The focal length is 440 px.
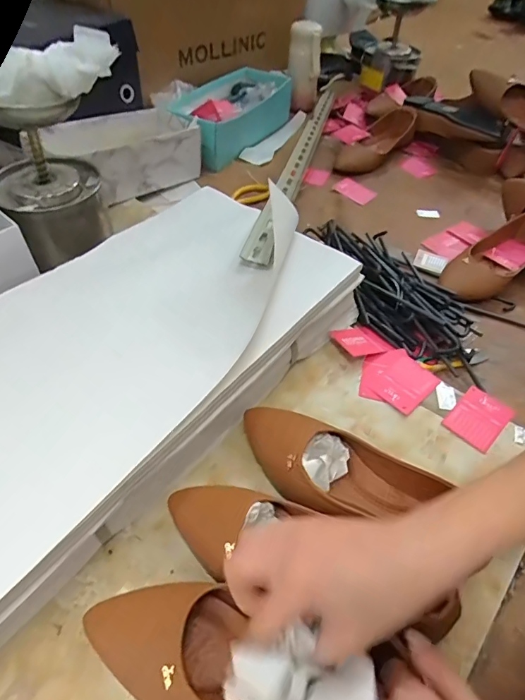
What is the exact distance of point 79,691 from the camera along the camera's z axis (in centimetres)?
32.7

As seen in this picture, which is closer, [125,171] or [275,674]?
[275,674]

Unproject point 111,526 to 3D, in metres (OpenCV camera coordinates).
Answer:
(-0.138, 0.162, 0.403)

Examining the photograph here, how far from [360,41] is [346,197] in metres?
0.742

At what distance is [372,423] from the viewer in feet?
1.593

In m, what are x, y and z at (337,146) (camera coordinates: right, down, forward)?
(0.158, -0.428, 0.928)

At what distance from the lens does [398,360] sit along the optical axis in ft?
1.771

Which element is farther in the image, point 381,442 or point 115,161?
point 115,161

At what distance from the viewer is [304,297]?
0.602 m

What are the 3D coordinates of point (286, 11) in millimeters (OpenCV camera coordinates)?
(56, -780, 1016)

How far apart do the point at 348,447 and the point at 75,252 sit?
46.2 centimetres

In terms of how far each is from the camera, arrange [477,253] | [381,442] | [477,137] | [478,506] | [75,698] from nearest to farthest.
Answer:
1. [478,506]
2. [75,698]
3. [381,442]
4. [477,253]
5. [477,137]

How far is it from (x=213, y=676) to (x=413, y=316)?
43.3 cm

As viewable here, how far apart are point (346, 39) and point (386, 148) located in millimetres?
597

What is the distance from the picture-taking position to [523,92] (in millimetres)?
858

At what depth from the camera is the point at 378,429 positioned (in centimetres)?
48.1

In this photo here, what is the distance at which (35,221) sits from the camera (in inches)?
22.01

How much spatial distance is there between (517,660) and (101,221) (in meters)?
0.669

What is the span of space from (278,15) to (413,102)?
37.8 cm

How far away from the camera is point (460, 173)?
91.6cm

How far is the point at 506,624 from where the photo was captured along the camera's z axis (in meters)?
0.367

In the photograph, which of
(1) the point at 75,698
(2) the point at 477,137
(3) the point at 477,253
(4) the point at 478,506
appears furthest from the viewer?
(2) the point at 477,137

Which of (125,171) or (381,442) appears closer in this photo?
(381,442)
